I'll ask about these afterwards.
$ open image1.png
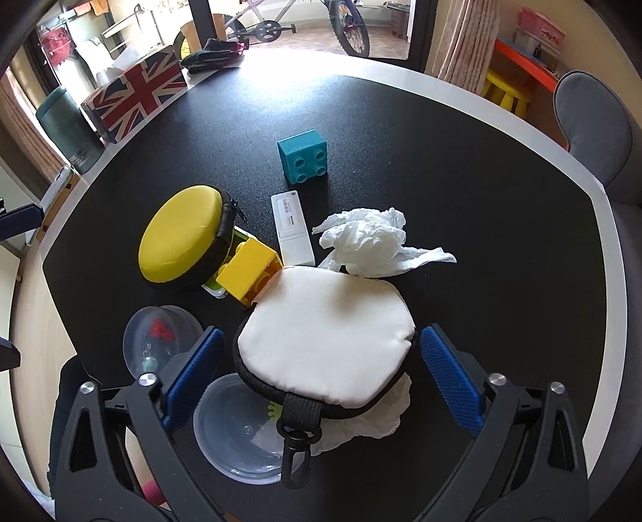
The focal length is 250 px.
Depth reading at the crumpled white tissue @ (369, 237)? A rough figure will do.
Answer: 5 inches
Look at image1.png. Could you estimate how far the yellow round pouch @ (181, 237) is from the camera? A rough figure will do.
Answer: 5 inches
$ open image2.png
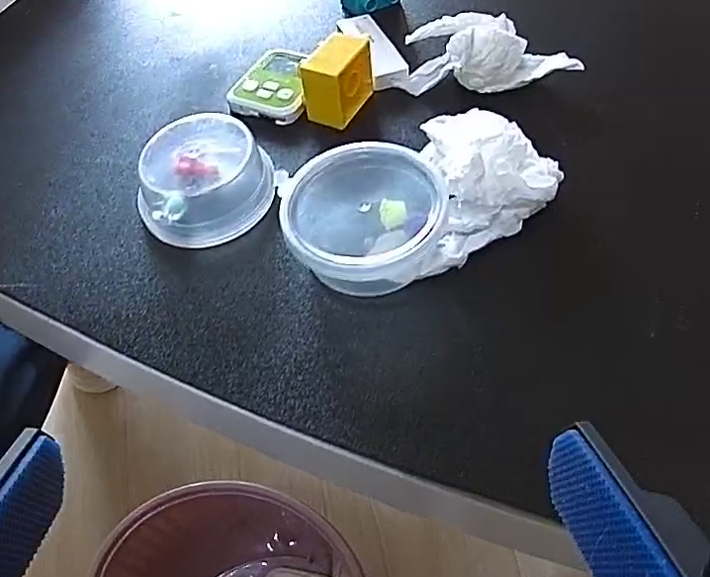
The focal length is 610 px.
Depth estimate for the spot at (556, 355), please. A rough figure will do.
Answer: 8 inches
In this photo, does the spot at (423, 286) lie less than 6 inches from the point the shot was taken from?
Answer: no
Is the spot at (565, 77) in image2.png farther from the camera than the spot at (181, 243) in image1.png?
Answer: yes
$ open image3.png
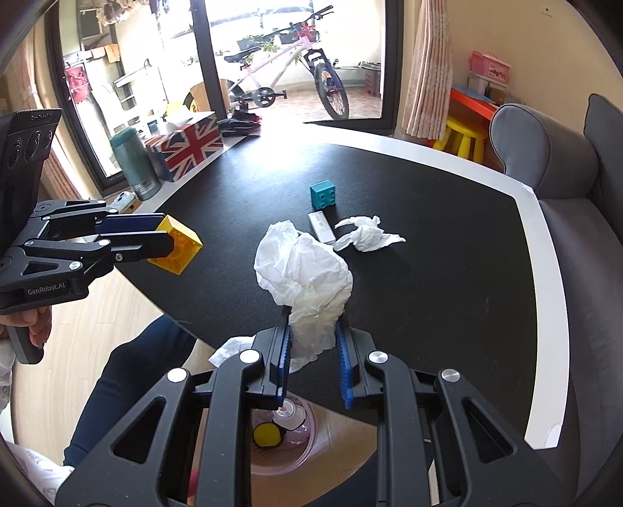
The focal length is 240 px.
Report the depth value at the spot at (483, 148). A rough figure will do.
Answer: 42 inches
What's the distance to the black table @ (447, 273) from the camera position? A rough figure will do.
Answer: 10 inches
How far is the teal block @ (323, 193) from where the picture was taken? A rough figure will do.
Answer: 13 inches
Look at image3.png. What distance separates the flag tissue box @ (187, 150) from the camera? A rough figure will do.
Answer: 17 inches
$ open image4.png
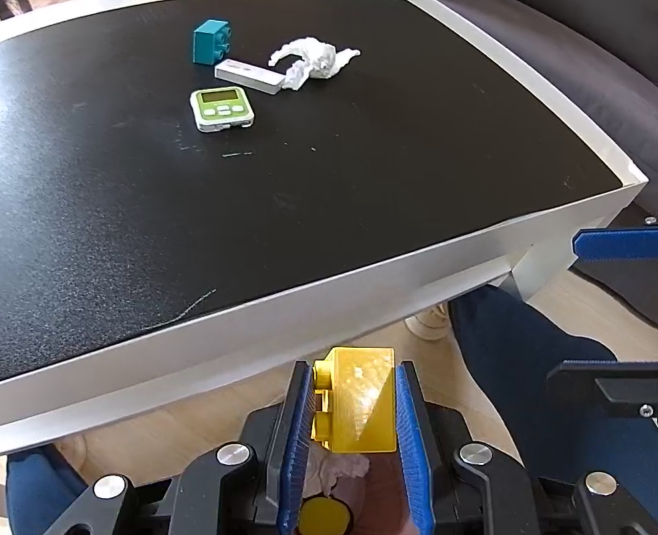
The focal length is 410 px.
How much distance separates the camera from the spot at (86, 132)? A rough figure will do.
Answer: 9 inches
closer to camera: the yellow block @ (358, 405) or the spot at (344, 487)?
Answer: the yellow block @ (358, 405)
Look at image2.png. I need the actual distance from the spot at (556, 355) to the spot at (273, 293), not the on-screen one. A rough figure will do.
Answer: 4 inches
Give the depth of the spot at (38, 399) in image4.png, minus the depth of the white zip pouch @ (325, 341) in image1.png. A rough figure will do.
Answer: 2 inches
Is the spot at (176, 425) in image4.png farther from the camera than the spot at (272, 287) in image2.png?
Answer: yes
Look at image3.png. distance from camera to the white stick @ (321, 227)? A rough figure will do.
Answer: 12 inches
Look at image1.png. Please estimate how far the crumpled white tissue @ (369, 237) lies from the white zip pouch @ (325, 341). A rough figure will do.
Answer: 2 inches
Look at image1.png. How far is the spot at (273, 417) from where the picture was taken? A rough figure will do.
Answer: 5 inches
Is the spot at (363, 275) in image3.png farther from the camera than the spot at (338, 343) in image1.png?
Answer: yes
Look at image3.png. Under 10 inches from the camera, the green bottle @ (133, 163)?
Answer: no
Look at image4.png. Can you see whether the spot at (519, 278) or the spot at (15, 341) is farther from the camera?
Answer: the spot at (519, 278)
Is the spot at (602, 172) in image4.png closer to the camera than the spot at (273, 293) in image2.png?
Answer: no
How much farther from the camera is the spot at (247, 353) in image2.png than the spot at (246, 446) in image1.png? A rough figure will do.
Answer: 4 inches
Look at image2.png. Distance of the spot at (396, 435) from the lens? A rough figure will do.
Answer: 8 inches
